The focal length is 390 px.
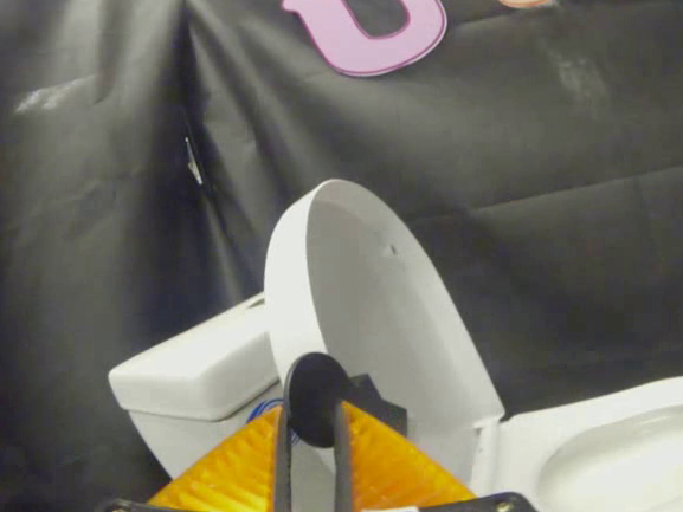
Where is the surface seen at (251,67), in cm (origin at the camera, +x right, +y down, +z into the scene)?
(-18.5, -46.5, 72.6)

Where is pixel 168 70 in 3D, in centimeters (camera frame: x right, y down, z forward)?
(-31.9, -40.9, 60.5)

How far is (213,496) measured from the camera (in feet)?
0.252

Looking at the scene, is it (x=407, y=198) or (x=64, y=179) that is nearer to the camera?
(x=64, y=179)

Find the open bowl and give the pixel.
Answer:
(639, 460)

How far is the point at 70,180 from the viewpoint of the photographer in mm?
463

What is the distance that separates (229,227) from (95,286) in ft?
0.928

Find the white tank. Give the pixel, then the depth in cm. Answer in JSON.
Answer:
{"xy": [188, 383], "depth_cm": 17.5}

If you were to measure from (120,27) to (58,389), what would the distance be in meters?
0.746

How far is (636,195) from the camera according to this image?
0.531 metres

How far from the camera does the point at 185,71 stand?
659 millimetres

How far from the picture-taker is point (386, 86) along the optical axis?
66.9 centimetres

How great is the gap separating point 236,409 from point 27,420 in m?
0.429

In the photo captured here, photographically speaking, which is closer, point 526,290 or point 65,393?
point 65,393

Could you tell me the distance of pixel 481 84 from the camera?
0.603 m

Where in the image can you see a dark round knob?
(315, 399)

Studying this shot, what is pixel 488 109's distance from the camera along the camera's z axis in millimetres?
611

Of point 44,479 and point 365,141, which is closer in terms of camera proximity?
point 44,479

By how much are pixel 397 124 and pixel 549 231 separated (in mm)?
355

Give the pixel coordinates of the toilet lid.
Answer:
[374, 305]

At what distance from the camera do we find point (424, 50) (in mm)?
618
